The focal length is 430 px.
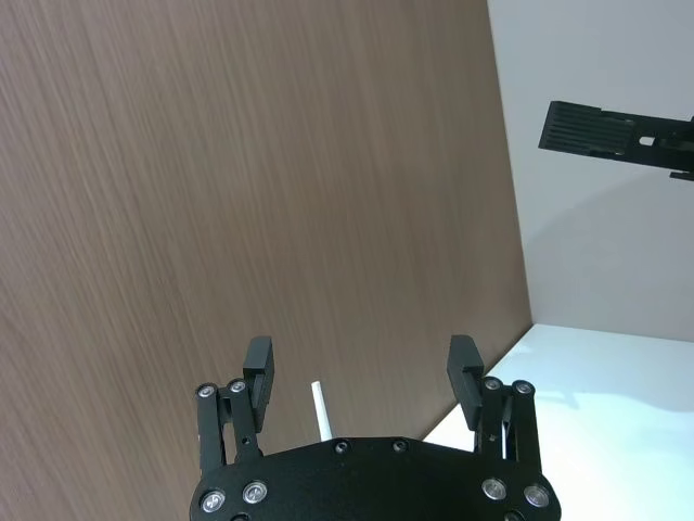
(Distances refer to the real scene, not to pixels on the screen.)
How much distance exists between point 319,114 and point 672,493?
482 millimetres

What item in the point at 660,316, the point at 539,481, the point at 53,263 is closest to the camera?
the point at 539,481

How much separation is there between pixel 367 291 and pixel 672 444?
356 millimetres

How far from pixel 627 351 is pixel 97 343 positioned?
67.7 cm

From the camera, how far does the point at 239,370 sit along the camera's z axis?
1.183 feet

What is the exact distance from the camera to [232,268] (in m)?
0.354

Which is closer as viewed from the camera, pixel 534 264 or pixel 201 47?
pixel 201 47

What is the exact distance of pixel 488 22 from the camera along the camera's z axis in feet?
2.025

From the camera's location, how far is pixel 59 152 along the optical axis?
0.267 m

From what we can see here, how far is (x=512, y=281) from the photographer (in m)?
0.700

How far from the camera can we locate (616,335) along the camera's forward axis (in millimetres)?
668

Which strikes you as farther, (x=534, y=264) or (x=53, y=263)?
(x=534, y=264)

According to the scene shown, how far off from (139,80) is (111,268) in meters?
0.134

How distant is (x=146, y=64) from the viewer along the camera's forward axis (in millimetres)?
302

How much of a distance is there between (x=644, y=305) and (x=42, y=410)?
73.6 cm

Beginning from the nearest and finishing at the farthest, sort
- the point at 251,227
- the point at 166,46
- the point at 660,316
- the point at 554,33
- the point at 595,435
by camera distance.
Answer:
the point at 166,46 → the point at 251,227 → the point at 595,435 → the point at 554,33 → the point at 660,316

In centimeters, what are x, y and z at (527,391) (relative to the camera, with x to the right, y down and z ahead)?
(6.5, 4.6, 15.2)

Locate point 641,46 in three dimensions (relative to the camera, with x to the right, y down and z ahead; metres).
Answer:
(0.357, -0.261, 0.510)

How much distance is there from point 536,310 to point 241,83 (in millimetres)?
625

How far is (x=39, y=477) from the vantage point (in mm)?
265

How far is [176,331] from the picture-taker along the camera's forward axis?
32.3 centimetres

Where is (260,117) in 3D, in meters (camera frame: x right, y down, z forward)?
(-0.073, -0.125, 0.367)
